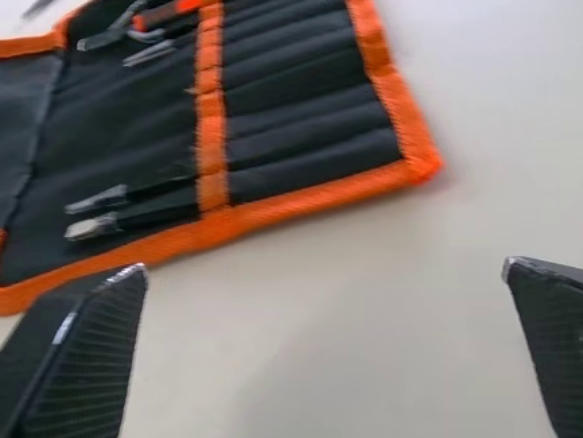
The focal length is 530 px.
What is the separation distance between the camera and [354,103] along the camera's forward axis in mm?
178

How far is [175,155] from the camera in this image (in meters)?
0.189

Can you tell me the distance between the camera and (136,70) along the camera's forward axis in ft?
0.802

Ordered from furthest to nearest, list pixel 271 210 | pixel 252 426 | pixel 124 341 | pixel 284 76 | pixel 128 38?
pixel 128 38
pixel 284 76
pixel 271 210
pixel 252 426
pixel 124 341

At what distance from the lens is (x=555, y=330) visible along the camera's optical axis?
0.277ft

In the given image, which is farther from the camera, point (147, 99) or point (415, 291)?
point (147, 99)

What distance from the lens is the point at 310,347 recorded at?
0.425ft

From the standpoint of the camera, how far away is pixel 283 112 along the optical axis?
18.7cm

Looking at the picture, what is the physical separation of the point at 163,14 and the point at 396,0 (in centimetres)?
11.8

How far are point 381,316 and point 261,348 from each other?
3.1 cm

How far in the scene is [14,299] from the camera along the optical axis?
17.1 centimetres

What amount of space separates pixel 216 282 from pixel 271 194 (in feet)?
0.105

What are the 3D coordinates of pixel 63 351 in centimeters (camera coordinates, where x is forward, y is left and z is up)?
(6.4, 2.8, -1.6)

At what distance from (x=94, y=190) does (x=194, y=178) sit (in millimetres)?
43

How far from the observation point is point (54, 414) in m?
0.060

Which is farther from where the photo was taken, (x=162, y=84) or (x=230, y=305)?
(x=162, y=84)

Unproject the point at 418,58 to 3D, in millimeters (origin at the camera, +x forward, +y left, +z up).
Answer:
(186, -44, 55)

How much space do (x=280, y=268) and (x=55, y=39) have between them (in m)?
0.207

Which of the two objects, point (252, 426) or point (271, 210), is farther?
point (271, 210)

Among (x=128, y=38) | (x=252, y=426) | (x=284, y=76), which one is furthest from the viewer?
(x=128, y=38)

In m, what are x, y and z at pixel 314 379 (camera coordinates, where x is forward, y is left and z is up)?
(0.124, -0.005, -0.038)

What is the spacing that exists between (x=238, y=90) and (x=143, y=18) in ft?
0.332

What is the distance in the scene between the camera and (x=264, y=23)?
0.227 metres
